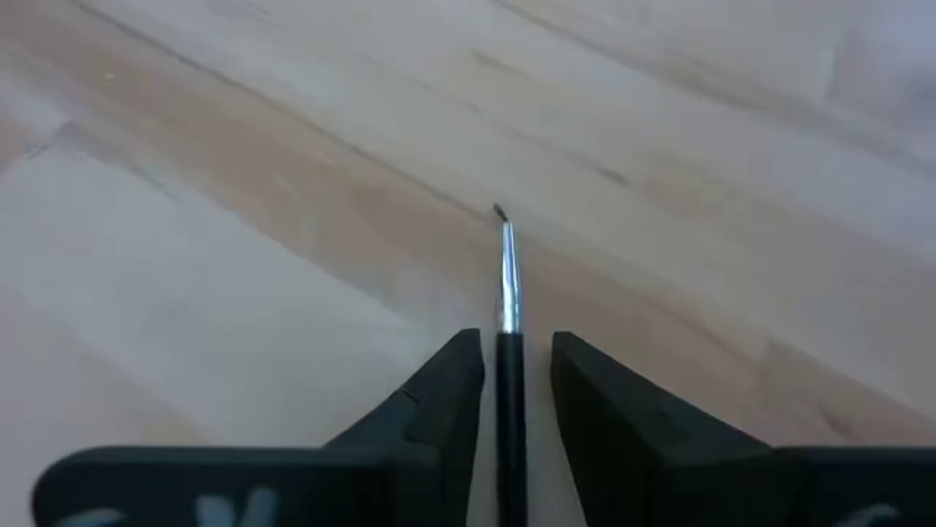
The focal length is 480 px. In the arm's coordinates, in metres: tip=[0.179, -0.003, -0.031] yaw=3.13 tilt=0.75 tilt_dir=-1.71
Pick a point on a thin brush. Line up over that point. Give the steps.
Thin brush: pixel (506, 293)
Going straight down, the gripper lands at: (515, 345)
Error right in the picture ≈ -0.003 m
Error up in the picture ≈ 0.010 m
Picture right, in the arm's axes = (cos(yaw), sin(yaw)) = (cos(3.13), sin(3.13)) = (-1.000, 0.012)
Picture up, in the arm's axes = (-sin(yaw), cos(yaw)) = (-0.012, -1.000)
Move = error right · picture right + error up · picture up = -0.003 · (-1.000, 0.012) + 0.010 · (-0.012, -1.000) = (0.003, -0.010) m
New position = tip + move = (0.179, -0.003) + (0.003, -0.010) = (0.182, -0.013) m
Distance to move = √(0.003² + (-0.010)²) = 0.010 m
Already lined up (within 0.02 m)? 0.010 < 0.02, so yes
